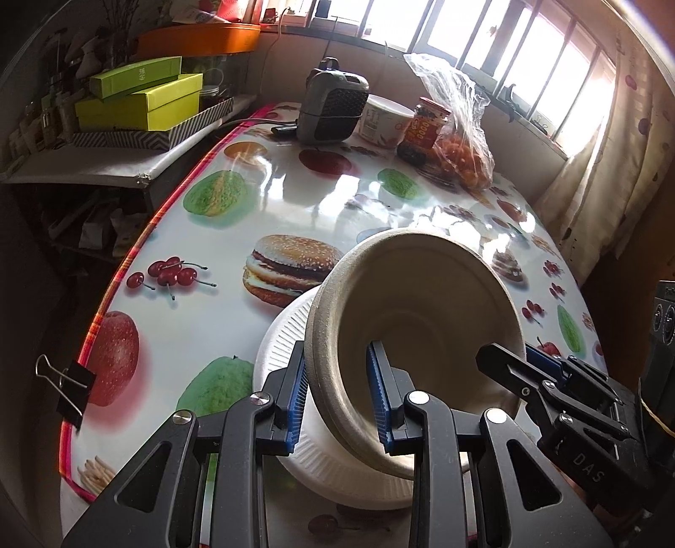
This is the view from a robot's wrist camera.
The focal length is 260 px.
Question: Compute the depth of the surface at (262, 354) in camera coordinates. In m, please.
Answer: About 0.165 metres.

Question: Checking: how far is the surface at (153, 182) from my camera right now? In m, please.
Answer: About 0.306 metres.

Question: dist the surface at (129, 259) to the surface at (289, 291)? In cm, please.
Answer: About 16.1 centimetres.

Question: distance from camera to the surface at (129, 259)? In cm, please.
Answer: About 18.7 centimetres.

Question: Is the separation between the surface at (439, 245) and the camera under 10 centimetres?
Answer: No.

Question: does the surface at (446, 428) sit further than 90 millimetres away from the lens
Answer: No.

